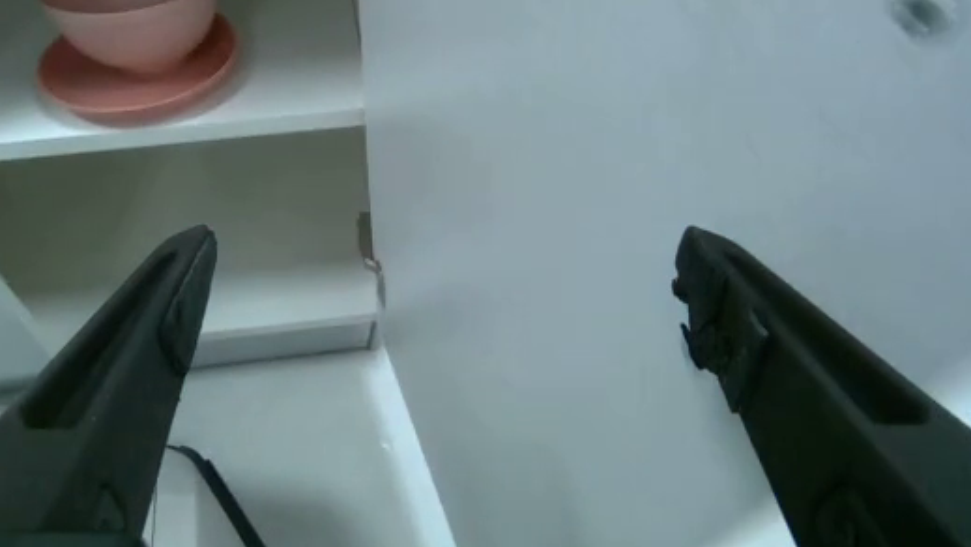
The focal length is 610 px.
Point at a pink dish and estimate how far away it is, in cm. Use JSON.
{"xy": [115, 98], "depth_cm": 48.4}
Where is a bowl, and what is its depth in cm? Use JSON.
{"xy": [152, 29], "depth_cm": 47.4}
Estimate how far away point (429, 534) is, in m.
0.671
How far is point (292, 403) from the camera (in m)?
0.764
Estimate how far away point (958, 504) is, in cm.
6.5
